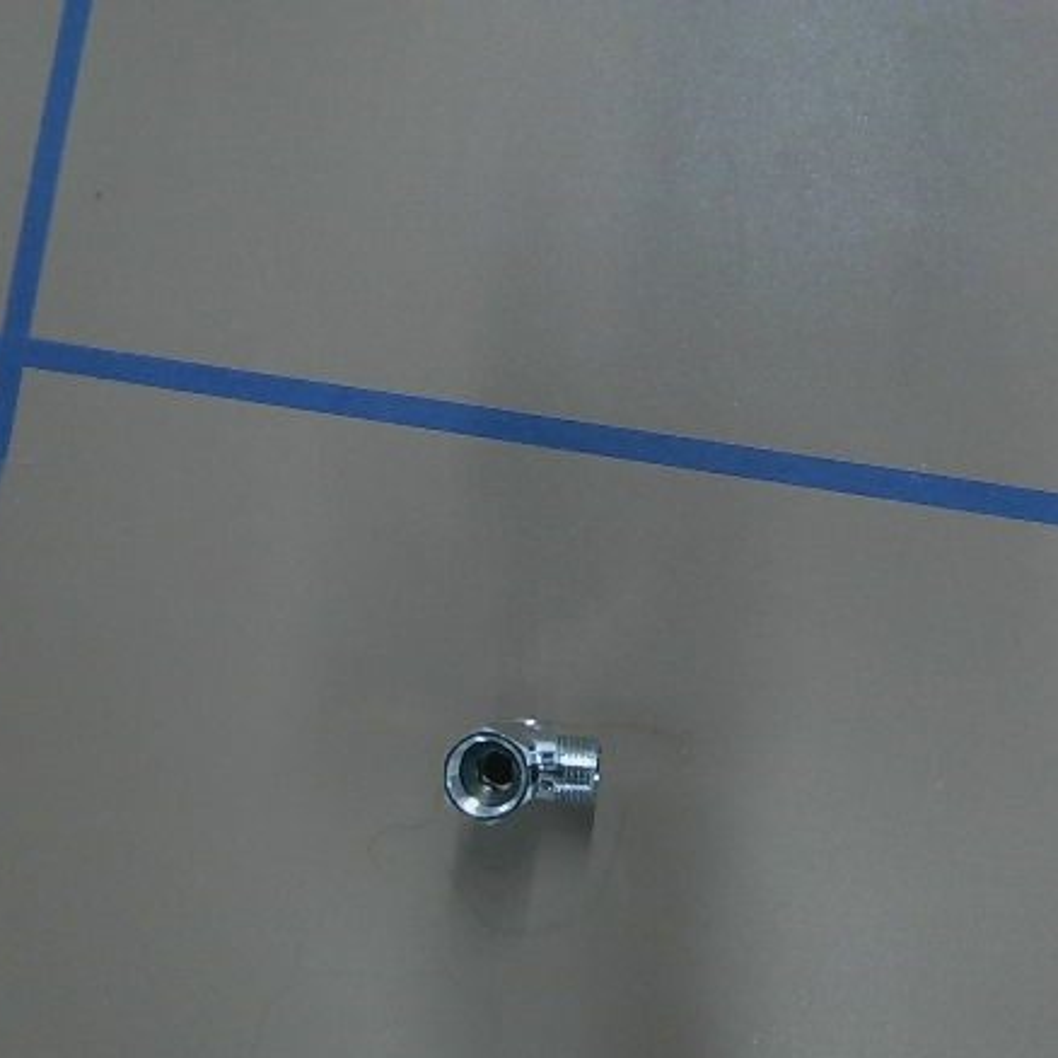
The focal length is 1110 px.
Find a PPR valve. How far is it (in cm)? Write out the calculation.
Pixel: (508, 762)
Endpoints: (446, 781), (601, 754)
Apparent size = √((601 - 446)² + (781 - 754)²) = 157 px
True size ≈ 4.6 cm
Distance from the camera = focal length · true size / apparent size = 1110 · 4.6 / 157 = 32.5 cm
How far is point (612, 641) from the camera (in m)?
0.363
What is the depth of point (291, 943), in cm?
36.9
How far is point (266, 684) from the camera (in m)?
0.373
